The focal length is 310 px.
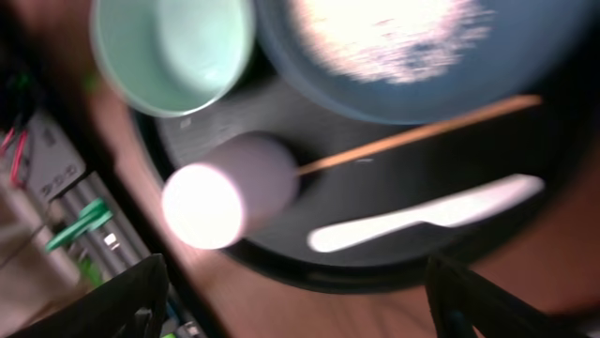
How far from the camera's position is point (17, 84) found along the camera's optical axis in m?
0.263

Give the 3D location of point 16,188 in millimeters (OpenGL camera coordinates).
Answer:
(-265, -19, -284)

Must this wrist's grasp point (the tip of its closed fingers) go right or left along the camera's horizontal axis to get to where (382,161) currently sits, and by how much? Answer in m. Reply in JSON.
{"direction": "right", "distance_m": 0.069}

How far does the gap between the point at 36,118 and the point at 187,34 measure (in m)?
0.160

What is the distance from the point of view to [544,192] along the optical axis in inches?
8.89

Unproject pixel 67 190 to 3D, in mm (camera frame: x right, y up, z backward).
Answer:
(-218, -21, -286)

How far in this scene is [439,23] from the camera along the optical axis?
21.8cm

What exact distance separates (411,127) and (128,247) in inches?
11.02

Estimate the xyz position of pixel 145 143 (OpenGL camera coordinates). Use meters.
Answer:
(-0.134, 0.022, -0.268)

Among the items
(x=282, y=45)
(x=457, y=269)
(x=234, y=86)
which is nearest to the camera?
(x=457, y=269)

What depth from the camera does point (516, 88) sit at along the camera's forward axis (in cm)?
19.2

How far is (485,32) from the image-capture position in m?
0.210

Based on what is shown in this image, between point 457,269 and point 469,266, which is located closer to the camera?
point 457,269

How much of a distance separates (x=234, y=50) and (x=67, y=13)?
0.536 feet

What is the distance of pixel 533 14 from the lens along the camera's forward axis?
201 millimetres

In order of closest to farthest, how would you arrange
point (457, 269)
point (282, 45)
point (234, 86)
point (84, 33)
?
point (457, 269) < point (282, 45) < point (234, 86) < point (84, 33)

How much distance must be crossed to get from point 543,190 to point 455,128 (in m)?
0.079

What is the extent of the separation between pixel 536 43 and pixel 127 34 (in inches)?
11.64

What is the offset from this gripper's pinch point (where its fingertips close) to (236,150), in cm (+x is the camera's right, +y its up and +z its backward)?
(-4.2, 4.7, -11.8)

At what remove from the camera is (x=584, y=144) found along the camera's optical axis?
217 mm

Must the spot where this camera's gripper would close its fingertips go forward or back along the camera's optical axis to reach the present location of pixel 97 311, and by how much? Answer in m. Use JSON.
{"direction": "back", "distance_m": 0.031}

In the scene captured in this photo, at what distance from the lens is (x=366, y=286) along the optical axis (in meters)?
0.255

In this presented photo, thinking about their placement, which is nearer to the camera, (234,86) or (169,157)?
(234,86)

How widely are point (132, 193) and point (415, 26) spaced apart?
0.291m

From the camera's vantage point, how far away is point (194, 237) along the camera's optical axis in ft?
0.616

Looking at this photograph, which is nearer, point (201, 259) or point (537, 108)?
point (537, 108)

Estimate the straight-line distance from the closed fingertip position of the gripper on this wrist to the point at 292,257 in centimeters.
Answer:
18.6
